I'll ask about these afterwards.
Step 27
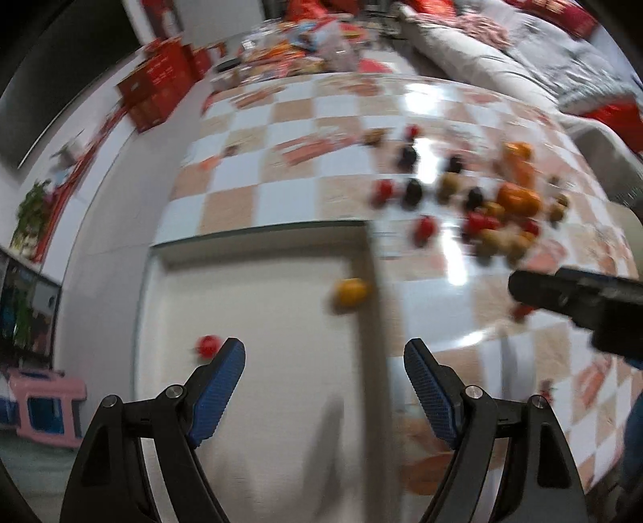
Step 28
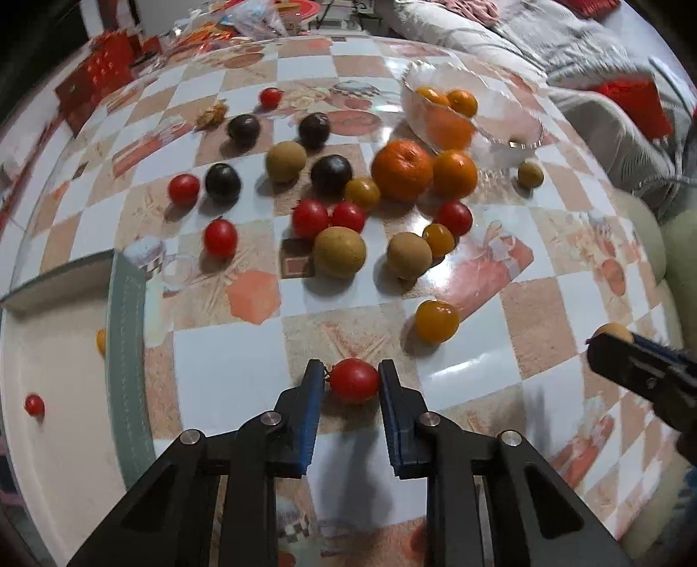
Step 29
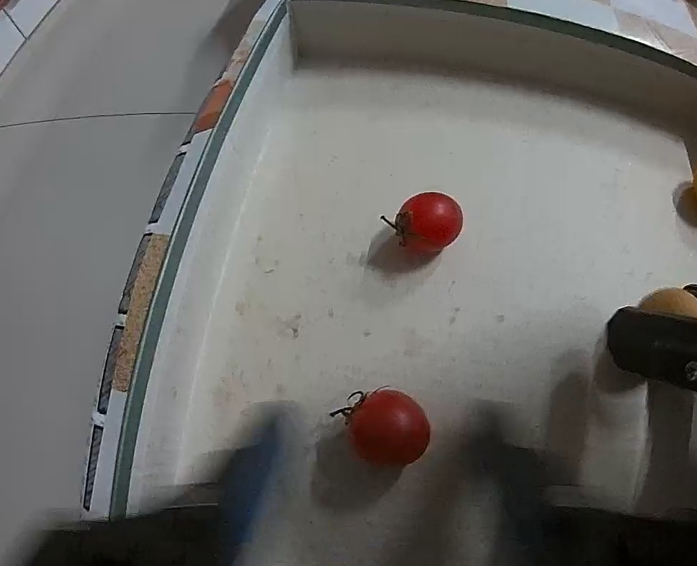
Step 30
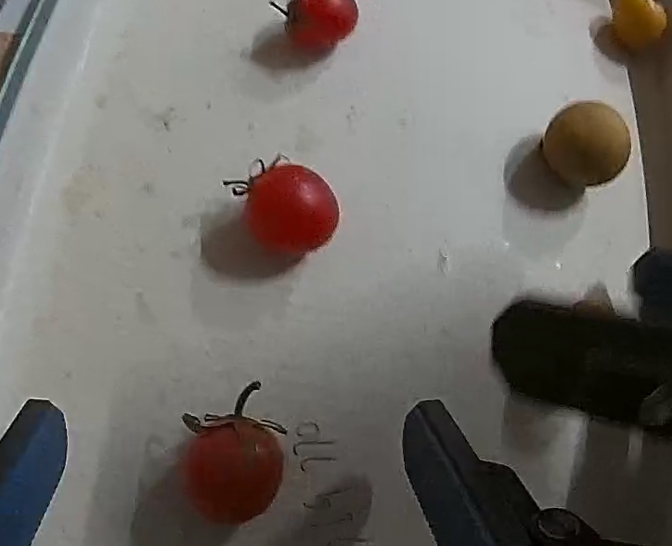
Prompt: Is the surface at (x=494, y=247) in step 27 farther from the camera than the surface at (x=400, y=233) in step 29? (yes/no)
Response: yes

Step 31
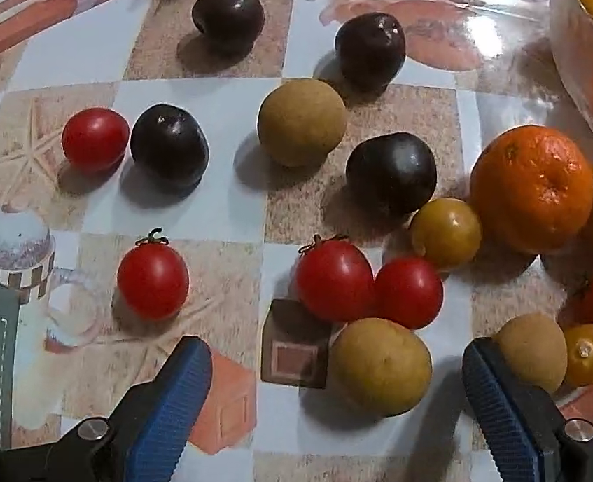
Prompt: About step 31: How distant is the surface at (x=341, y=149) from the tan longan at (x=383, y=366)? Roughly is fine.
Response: 7 cm

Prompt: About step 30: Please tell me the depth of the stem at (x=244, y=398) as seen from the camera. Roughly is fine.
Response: 13 cm

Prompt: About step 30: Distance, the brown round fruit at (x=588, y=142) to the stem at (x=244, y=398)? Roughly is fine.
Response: 11 cm

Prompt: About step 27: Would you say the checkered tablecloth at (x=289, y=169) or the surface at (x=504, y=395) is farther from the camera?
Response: the checkered tablecloth at (x=289, y=169)

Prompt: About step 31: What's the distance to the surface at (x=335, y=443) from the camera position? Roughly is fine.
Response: 12 cm

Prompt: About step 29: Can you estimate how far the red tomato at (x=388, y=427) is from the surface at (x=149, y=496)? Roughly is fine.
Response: 7 cm

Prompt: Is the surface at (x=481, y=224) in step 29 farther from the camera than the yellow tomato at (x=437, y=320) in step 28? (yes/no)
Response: yes

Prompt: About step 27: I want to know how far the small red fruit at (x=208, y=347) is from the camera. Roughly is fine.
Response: 17 cm

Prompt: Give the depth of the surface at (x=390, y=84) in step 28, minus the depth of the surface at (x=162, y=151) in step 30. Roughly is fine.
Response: 9 cm

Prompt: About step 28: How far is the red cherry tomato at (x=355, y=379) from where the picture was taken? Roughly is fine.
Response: 11 cm

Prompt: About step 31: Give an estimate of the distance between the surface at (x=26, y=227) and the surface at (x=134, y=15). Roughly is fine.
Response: 10 cm

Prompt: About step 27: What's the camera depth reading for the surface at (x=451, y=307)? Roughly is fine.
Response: 19 cm

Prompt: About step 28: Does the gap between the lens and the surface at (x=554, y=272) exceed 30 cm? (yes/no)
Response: no

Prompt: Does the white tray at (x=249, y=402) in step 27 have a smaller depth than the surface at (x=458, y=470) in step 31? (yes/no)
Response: no

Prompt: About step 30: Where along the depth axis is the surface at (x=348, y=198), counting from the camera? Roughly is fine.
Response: 15 cm

